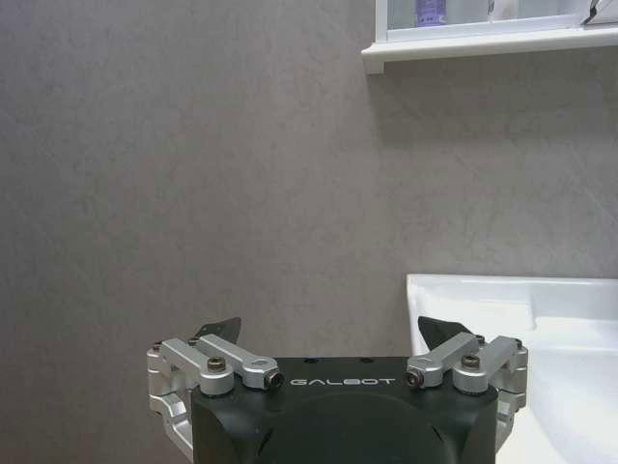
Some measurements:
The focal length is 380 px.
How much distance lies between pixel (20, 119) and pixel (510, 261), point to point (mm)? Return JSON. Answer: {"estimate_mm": 336}
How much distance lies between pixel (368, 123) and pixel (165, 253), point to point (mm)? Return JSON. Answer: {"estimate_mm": 159}
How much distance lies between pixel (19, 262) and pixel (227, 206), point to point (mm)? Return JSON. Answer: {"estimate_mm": 180}
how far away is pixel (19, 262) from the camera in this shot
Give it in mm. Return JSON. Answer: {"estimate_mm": 287}
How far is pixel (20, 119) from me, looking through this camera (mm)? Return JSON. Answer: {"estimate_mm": 262}
